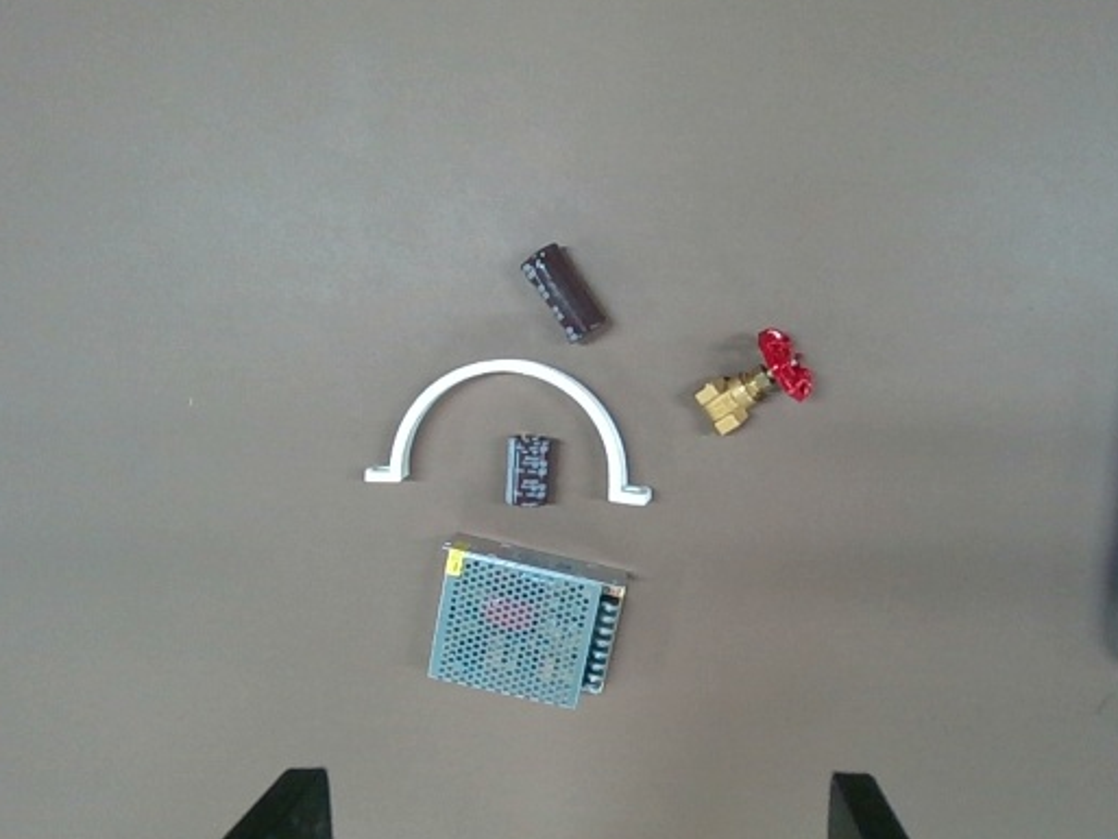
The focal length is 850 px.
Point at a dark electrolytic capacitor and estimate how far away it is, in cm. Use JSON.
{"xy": [550, 271], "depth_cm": 55.2}
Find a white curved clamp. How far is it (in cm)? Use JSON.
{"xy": [386, 473], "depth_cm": 58.6}
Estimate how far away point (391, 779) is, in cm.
66.4
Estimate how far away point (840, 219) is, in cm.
55.7
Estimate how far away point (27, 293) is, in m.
0.59
